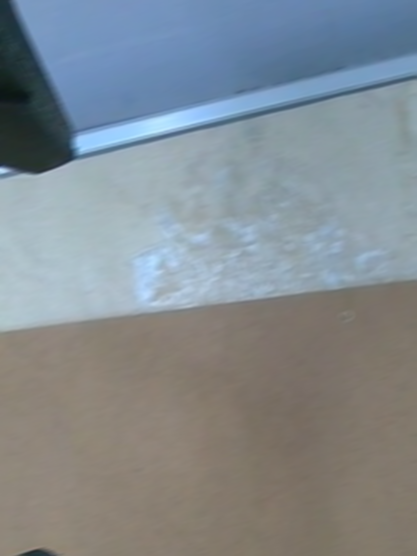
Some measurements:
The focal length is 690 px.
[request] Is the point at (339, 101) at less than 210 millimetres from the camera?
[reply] no
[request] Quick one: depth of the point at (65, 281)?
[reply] 302 millimetres
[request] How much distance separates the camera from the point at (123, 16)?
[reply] 313 millimetres
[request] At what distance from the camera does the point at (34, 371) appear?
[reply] 291 millimetres
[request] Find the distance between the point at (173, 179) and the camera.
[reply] 311 millimetres
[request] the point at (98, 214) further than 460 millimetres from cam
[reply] no
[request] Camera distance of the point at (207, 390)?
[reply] 279 millimetres
